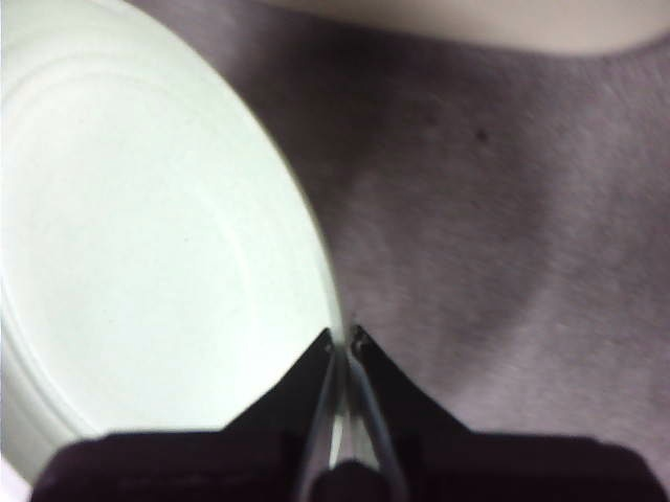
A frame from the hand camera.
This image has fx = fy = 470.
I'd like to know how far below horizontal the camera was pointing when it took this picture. around 64°
